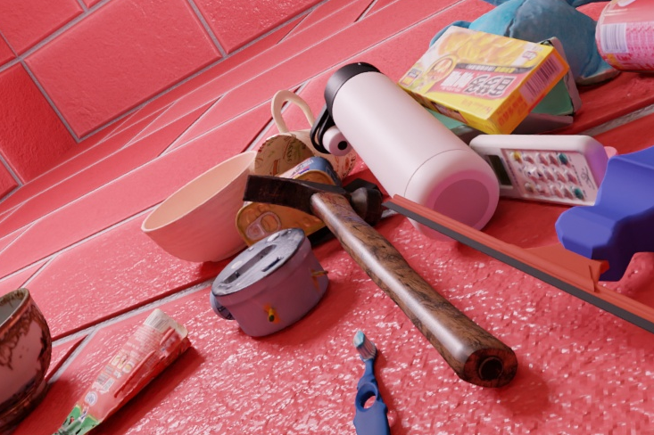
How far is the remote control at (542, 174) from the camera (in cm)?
56.9
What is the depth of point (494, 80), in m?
0.660
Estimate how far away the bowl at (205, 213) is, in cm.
89.0
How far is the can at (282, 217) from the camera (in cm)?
76.4
